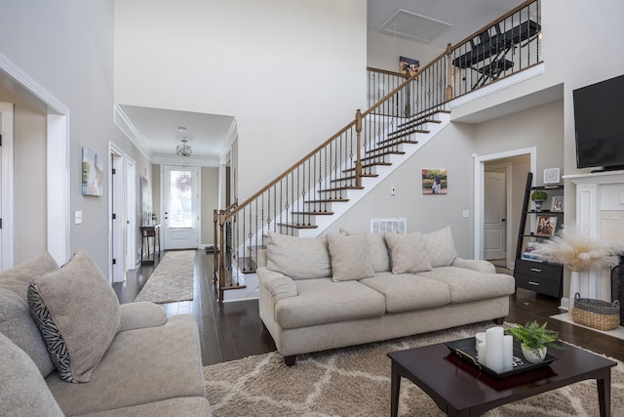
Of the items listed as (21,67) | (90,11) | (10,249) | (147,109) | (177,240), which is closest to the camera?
(21,67)

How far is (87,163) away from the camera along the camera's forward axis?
3379mm

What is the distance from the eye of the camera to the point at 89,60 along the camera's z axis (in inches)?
140

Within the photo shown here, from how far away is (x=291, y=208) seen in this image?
18.5 ft

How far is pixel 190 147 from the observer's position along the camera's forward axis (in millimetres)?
7539

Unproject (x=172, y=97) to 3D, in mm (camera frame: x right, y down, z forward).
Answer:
(-2186, -1736, 4957)

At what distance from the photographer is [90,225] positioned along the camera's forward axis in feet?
11.7

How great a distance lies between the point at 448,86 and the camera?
5.56 meters

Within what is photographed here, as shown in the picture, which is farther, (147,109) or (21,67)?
(147,109)

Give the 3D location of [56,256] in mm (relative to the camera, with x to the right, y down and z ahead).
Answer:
(-2284, 426, 2832)

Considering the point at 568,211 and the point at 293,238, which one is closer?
the point at 293,238

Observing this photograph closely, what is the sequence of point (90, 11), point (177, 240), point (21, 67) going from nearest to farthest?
point (21, 67) < point (90, 11) < point (177, 240)

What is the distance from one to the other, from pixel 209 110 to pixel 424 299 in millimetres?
4311

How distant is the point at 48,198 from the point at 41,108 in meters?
0.77

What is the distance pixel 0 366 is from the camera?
691 millimetres

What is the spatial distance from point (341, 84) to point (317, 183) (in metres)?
1.96

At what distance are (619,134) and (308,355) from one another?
3654 mm

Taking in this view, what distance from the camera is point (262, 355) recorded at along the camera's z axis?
255 centimetres

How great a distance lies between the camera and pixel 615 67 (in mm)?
3295

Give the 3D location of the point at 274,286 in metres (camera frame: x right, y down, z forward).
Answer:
(-0.30, 0.63, 2.58)

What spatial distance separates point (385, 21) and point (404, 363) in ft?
24.6

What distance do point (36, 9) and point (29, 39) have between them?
0.29 m

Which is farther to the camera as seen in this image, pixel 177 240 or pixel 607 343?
pixel 177 240
